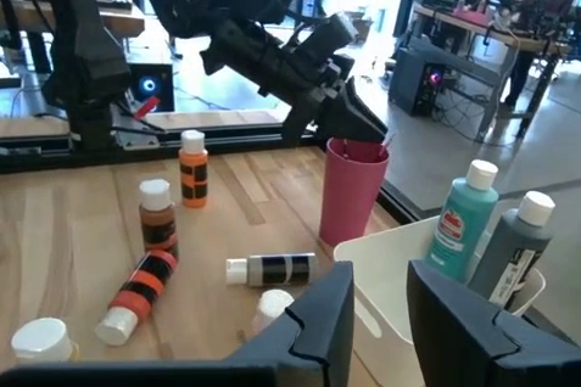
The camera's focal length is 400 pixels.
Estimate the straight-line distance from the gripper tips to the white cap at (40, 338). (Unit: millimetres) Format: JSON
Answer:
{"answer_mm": 242}
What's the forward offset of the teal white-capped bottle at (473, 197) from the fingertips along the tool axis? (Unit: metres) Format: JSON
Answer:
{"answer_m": 0.288}
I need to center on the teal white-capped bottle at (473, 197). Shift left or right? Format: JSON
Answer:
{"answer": "right"}
